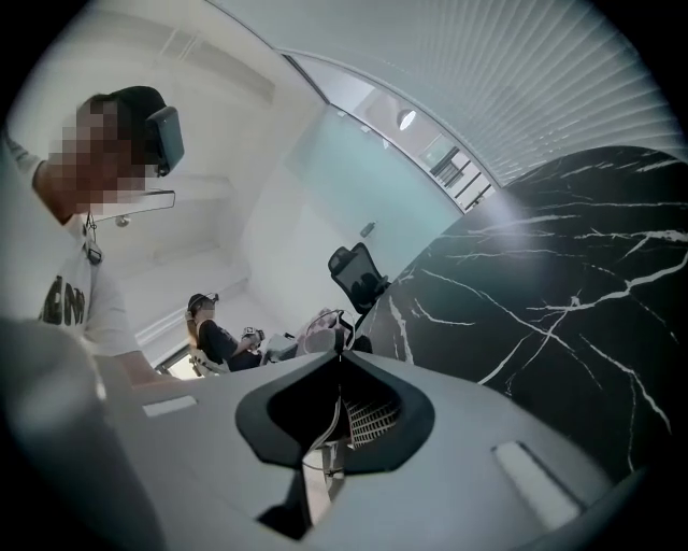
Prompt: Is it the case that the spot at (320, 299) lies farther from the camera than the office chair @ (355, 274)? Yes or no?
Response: yes

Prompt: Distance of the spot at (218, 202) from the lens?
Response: Close to 2.46 m.

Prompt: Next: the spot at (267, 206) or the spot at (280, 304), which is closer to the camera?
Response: The spot at (267, 206) sits closer.

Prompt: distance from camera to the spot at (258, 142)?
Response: About 1.88 m from the camera.

